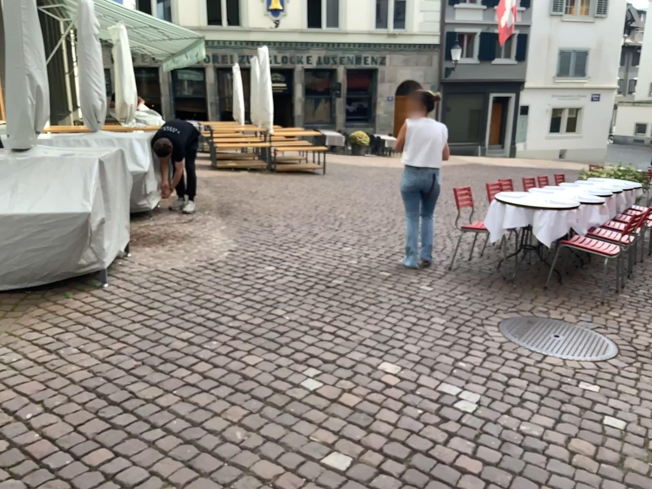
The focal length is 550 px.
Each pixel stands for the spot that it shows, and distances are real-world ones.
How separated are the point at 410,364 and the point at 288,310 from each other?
39.5 inches

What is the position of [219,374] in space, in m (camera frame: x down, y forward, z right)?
(0.66, 2.79, -0.52)

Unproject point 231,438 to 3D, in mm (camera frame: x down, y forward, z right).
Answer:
(795, 2254, -365)

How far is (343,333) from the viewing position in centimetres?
341

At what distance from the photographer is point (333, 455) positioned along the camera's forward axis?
219 centimetres

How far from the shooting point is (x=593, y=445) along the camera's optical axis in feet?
7.85

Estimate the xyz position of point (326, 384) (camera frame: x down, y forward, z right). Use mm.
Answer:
(706, 2768, 27)

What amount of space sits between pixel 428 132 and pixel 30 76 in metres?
3.09

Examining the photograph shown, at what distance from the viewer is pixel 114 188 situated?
167 inches

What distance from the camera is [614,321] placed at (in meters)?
4.09

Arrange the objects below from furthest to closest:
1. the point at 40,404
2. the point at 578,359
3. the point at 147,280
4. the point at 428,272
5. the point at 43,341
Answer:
1. the point at 428,272
2. the point at 147,280
3. the point at 578,359
4. the point at 43,341
5. the point at 40,404

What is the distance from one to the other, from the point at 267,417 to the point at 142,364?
2.66ft

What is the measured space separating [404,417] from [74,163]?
298cm

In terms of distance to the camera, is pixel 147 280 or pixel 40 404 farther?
pixel 147 280

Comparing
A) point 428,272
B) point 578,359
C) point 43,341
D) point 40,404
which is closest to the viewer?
point 40,404

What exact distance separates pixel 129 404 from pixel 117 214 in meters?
2.22

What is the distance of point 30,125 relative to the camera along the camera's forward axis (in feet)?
12.9

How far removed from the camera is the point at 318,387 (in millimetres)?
2732

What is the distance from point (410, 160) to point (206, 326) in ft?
7.95

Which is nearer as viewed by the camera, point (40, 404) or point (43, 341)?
point (40, 404)

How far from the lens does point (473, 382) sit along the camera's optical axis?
9.57 feet

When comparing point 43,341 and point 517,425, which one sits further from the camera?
point 43,341

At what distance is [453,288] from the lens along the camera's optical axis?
4.53 meters
